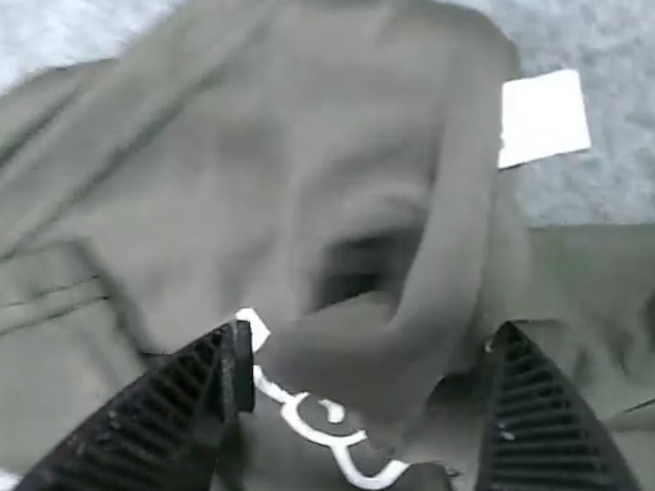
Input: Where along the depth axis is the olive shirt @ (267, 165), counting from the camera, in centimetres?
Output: 15.3cm.
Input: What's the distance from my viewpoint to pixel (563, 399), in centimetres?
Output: 10.3cm.
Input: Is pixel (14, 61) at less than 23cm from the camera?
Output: Yep.
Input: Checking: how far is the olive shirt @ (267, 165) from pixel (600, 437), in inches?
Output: 3.7in.
